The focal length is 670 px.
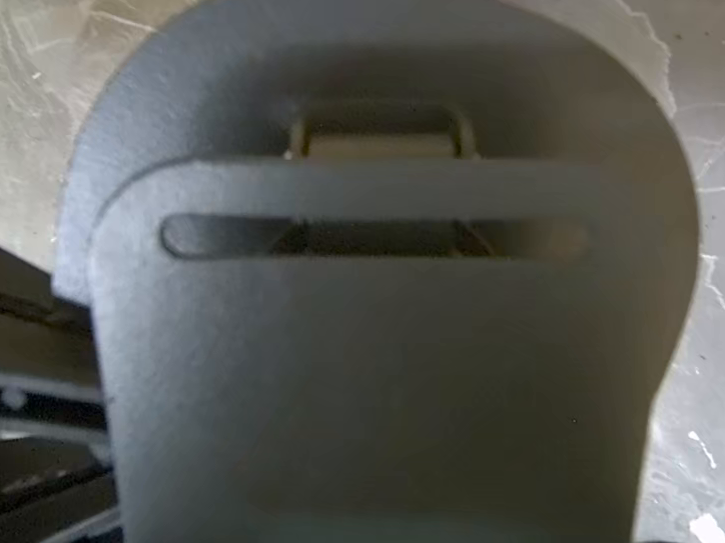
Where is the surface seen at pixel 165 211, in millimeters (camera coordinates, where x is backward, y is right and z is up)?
(-67, -19, 6)

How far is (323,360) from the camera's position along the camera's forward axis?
7.1 cm

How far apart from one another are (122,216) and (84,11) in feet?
0.693

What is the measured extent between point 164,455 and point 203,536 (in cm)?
1.0

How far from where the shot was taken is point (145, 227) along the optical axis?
0.067 m

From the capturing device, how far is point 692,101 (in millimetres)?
204

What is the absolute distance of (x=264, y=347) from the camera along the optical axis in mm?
71

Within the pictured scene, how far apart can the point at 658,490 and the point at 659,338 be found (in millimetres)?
169

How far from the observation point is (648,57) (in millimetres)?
205

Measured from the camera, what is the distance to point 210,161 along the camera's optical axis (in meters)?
0.066

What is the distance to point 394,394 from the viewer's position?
2.84 inches

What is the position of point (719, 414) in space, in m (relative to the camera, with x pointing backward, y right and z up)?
(-0.213, 0.110, -0.040)

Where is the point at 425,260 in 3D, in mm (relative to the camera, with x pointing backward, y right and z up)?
(-68, 6, 1)

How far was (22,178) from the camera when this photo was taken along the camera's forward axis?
0.256 meters

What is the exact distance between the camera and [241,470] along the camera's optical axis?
0.247ft
